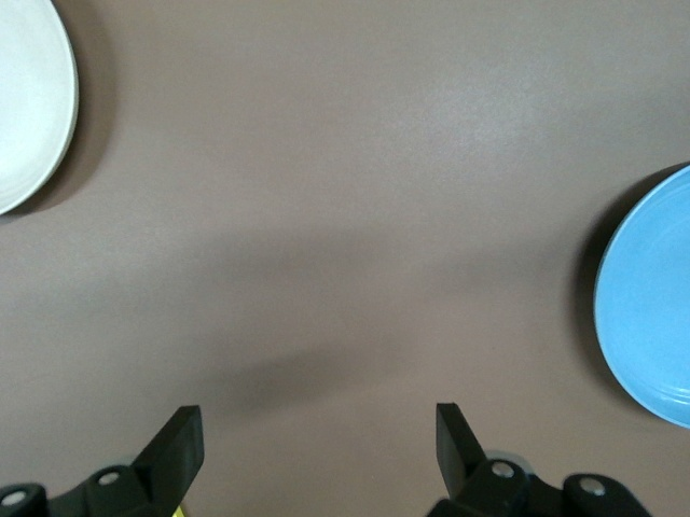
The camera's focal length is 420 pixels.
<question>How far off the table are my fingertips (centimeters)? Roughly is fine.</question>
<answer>Approximately 15 cm</answer>
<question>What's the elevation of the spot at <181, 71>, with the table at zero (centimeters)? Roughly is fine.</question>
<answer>Approximately 0 cm</answer>
